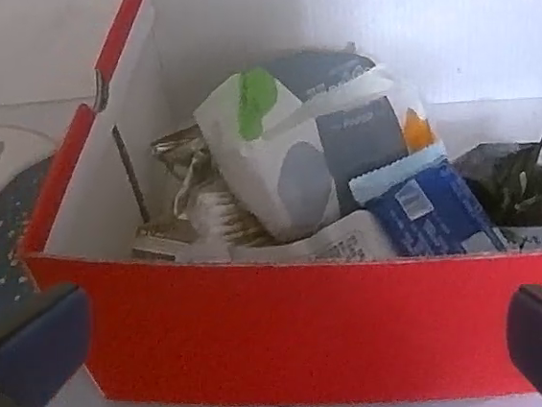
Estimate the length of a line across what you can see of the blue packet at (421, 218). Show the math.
Real span ≈ 4.0 cm
Edge pixels: (390, 240), (468, 188)
Span in the image = √((468 - 390)² + (240 - 188)²) = 94 px
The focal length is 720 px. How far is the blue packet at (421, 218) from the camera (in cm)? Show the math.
Depth = focal length · real span / span in the image = 720 · 4.0 / 94 = 30.6 cm
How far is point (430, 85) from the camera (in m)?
0.41
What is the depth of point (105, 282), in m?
0.23
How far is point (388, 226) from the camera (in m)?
0.29
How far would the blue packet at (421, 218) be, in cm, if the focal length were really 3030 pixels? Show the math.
Depth = focal length · real span / span in the image = 3030 · 4.0 / 94 = 128.9 cm
